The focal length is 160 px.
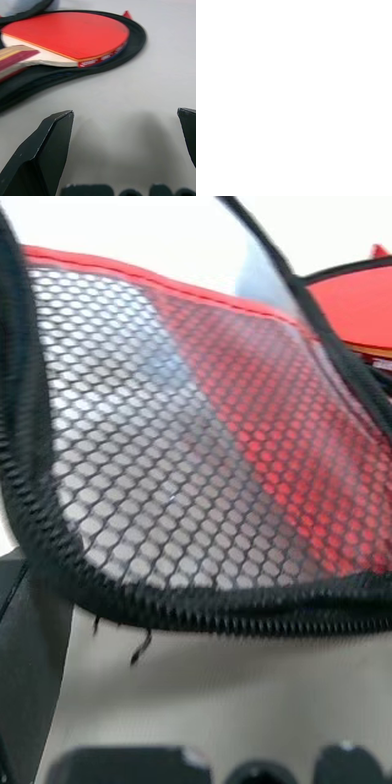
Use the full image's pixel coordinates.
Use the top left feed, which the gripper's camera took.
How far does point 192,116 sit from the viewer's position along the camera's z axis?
8.2cm

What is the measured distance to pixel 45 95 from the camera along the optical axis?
0.15m

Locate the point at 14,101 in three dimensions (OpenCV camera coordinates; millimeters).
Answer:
(-68, 2, 134)

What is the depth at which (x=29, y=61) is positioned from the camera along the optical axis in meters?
0.15

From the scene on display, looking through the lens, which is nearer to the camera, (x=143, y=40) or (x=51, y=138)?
(x=51, y=138)

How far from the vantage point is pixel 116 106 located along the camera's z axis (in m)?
0.14

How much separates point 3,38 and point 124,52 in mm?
139

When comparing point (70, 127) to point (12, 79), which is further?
point (12, 79)

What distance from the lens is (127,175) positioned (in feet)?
0.31

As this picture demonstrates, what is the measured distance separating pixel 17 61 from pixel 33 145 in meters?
0.11

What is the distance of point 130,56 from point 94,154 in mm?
124

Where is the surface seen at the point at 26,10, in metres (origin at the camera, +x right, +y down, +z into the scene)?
(-0.106, -0.129, 0.241)

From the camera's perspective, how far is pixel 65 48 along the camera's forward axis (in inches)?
6.51

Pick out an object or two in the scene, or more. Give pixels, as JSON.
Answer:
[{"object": "paddle", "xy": [66, 34]}]

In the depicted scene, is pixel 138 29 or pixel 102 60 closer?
pixel 102 60

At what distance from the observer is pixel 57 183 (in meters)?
0.07

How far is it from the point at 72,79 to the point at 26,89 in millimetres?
41

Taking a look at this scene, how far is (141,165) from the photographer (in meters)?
0.10
